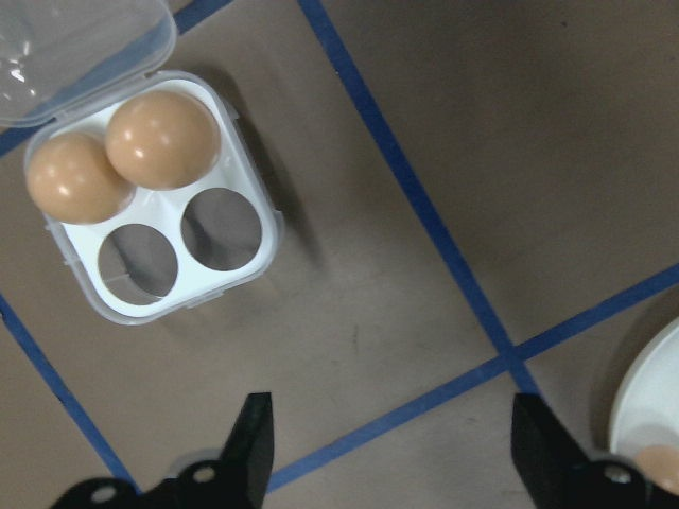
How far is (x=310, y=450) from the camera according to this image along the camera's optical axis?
289 millimetres

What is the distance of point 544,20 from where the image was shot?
241 mm

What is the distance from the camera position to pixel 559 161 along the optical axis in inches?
9.92

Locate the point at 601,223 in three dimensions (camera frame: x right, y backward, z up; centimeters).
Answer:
(13.4, -25.6, 1.7)

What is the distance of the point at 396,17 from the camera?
24.5cm

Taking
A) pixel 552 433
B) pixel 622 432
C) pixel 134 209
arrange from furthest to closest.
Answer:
pixel 622 432 > pixel 134 209 > pixel 552 433

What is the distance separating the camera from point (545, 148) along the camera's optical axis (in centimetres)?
25.1

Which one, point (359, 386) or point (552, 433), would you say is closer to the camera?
point (552, 433)

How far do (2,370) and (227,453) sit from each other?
251 millimetres

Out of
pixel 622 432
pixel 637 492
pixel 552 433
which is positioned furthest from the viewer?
pixel 622 432

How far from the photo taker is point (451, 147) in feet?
0.83

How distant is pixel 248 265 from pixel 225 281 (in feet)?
0.05

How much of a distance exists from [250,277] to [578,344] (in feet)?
0.59

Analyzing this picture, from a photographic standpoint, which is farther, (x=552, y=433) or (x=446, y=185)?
(x=446, y=185)

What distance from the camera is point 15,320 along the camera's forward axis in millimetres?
286

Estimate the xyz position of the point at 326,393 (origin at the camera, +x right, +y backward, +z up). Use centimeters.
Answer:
(-1.0, -28.2, -8.0)

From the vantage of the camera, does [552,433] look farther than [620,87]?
No

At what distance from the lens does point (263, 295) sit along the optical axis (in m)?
0.27

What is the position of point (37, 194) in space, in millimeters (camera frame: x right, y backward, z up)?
(-133, -213, 26)

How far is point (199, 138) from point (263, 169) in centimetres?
5.4

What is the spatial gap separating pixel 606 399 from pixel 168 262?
0.830 ft

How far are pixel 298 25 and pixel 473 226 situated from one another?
13.7 cm

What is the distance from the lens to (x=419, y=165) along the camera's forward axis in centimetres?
25.7
